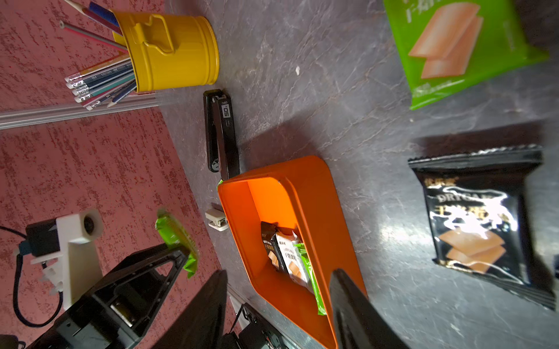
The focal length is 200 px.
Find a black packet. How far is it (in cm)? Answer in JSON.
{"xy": [268, 228], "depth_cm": 33.1}
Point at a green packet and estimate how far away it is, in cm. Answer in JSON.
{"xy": [171, 230], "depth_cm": 21.9}
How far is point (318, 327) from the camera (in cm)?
23.2
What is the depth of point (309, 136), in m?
0.213
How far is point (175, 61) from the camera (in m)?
0.263
